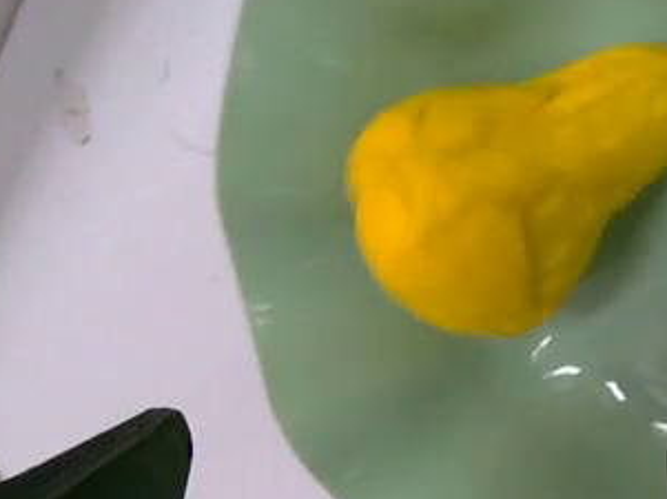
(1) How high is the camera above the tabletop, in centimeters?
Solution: The camera is 22.5 cm above the tabletop.
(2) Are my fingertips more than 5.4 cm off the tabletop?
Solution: yes
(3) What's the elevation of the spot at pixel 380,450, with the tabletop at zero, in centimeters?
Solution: Measured up from the tabletop, the spot at pixel 380,450 is at 4.9 cm.
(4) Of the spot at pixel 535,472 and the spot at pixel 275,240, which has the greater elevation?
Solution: The one that's higher is the spot at pixel 275,240.
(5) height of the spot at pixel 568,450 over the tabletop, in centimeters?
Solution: Relative to the tabletop, the height of the spot at pixel 568,450 is 1.7 cm.
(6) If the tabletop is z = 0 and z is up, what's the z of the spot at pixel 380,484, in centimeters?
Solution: Relative to the tabletop, the height of the spot at pixel 380,484 is 5.3 cm.
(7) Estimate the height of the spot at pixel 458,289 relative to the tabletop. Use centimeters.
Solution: Relative to the tabletop, the height of the spot at pixel 458,289 is 7.7 cm.
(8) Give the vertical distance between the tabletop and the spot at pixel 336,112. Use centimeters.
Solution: The spot at pixel 336,112 is 4.3 cm above the tabletop.
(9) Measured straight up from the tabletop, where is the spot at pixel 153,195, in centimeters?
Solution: Measured up from the tabletop, the spot at pixel 153,195 is at 0.0 cm.
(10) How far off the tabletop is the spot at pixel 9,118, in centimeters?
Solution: Measured up from the tabletop, the spot at pixel 9,118 is at 0.0 cm.
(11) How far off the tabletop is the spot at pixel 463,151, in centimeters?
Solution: Relative to the tabletop, the height of the spot at pixel 463,151 is 7.1 cm.
